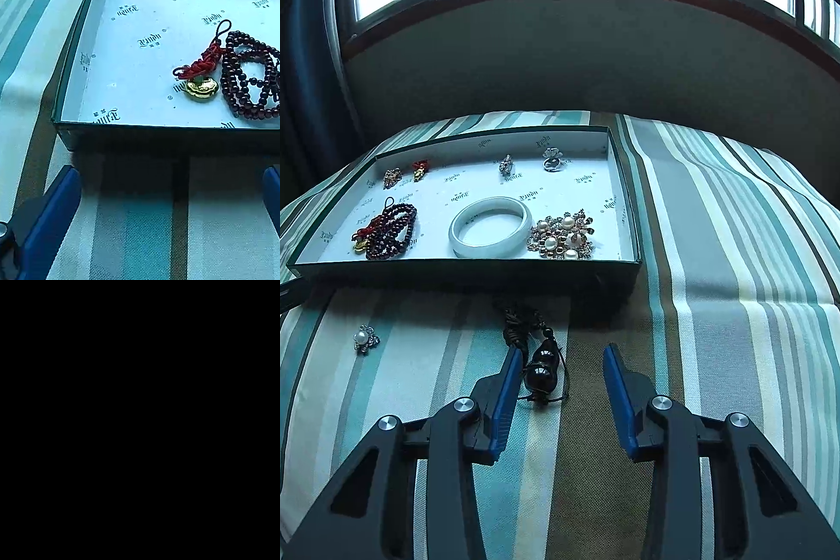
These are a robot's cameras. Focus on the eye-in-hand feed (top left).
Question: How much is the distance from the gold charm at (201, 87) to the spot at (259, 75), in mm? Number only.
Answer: 50

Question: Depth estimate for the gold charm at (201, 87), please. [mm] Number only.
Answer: 191

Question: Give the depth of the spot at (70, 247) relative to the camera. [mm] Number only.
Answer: 153

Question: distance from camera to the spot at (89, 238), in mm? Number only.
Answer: 156

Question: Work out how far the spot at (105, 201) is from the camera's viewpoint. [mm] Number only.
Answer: 165

